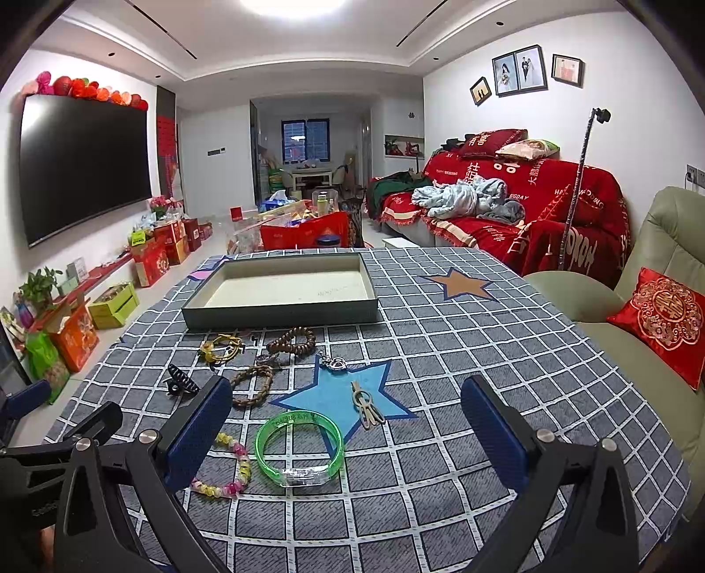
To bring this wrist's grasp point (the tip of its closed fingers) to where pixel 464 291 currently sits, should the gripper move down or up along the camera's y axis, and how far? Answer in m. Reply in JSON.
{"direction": "up", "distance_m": 0.054}

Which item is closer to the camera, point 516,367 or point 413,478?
point 413,478

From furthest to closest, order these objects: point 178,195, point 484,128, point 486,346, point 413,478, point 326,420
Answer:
point 178,195
point 484,128
point 486,346
point 326,420
point 413,478

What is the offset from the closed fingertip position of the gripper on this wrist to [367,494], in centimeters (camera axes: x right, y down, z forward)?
(1.6, 10.8, 3.6)

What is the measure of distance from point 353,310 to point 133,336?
360 millimetres

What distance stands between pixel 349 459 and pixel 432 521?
8.6 centimetres

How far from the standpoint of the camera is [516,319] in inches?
14.46

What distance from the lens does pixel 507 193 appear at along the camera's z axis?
160.1 cm

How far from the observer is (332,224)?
40.70 inches

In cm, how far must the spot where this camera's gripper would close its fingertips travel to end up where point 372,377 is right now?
16.2

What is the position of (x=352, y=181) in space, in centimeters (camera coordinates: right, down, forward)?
(17.5, -276.9, 584.0)

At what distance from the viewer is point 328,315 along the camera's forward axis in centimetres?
36.7

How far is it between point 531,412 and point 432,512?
0.149 m

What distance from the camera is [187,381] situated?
9.90 inches

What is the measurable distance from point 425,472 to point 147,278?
8.041 feet

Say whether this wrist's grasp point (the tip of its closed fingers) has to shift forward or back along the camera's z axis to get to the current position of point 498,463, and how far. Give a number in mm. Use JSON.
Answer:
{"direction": "back", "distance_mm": 64}

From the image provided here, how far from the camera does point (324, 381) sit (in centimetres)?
27.8

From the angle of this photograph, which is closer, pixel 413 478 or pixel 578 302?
pixel 413 478

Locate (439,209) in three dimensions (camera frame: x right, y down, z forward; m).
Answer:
(0.602, -0.591, 1.596)

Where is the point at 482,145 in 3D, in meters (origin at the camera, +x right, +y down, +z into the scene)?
(1.146, -1.301, 1.782)

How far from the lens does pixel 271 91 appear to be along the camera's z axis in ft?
11.466

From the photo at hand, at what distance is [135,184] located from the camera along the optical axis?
78.76 inches

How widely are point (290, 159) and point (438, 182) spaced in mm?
4067

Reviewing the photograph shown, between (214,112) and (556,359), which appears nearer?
(556,359)

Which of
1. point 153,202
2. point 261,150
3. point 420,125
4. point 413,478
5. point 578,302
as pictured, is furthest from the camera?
point 261,150

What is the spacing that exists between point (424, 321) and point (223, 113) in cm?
521.0

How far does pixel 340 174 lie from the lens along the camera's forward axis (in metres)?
5.724
